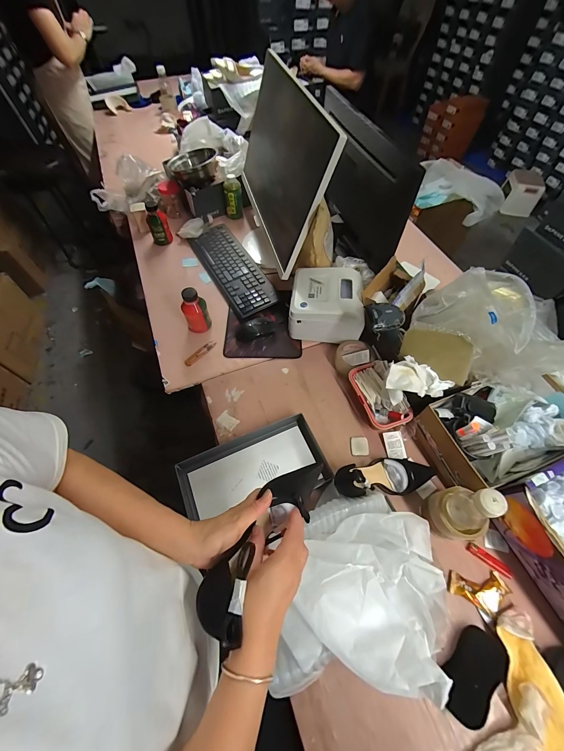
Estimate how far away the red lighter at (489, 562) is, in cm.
55.2
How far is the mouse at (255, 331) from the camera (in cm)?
83.1
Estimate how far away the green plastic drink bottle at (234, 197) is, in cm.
106.9
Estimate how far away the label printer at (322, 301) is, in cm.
80.5
